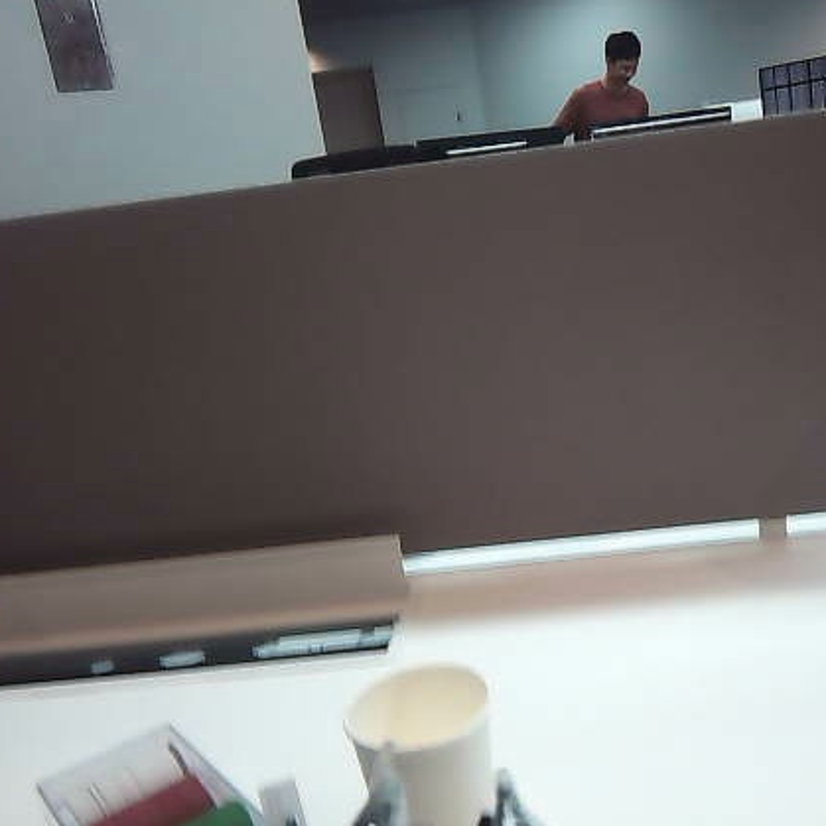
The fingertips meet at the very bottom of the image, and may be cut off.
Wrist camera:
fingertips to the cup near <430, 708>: 38 cm
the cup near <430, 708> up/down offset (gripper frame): down 28 cm
